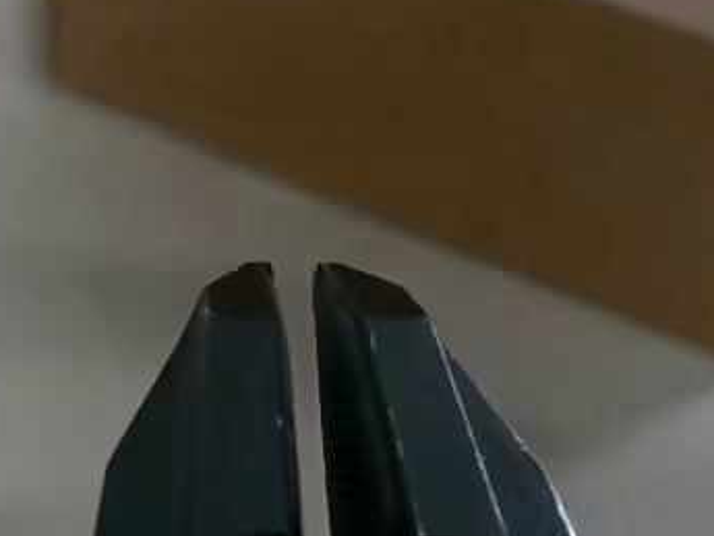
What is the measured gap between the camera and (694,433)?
14.6 centimetres

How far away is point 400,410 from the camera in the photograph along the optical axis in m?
0.067

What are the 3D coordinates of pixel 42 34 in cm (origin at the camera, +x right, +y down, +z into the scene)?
(-6.4, -4.8, 15.8)

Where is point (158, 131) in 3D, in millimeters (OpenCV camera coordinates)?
(-38, -26, 151)

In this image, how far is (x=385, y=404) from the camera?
6.8cm

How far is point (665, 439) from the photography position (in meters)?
0.144

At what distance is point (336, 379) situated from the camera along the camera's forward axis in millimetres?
78

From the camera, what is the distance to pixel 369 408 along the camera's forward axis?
6.9cm

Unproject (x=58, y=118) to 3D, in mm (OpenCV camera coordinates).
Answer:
(-56, -28, 147)

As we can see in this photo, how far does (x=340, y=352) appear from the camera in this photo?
0.256ft

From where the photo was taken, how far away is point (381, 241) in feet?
0.491

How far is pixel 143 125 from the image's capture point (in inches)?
5.92
